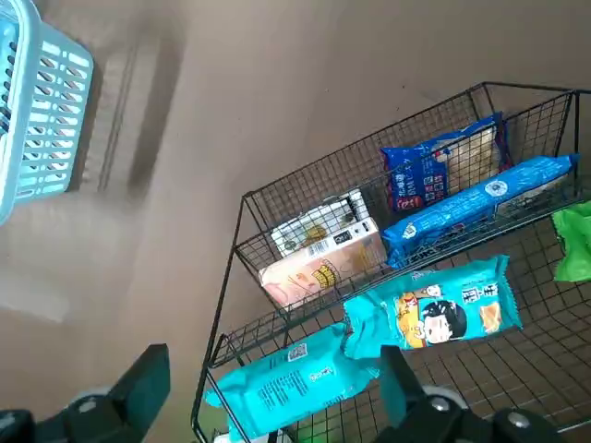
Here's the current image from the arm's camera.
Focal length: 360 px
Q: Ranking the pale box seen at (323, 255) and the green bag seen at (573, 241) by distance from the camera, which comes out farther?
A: The pale box
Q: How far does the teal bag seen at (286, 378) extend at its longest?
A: 9.4 centimetres
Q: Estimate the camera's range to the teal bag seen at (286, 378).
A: 25.6 centimetres
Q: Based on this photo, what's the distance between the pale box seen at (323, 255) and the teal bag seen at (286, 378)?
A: 18.8 centimetres
